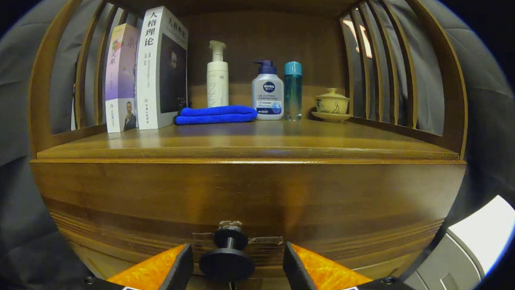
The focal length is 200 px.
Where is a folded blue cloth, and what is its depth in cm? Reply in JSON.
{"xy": [215, 115], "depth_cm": 30.4}
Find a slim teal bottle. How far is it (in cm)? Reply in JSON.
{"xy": [293, 89], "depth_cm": 34.6}
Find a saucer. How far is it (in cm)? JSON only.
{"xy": [331, 117], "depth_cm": 35.8}
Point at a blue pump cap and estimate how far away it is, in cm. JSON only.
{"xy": [266, 69], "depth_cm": 32.4}
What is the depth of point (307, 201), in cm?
14.1
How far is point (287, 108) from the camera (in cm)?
36.9
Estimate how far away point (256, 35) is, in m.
0.379
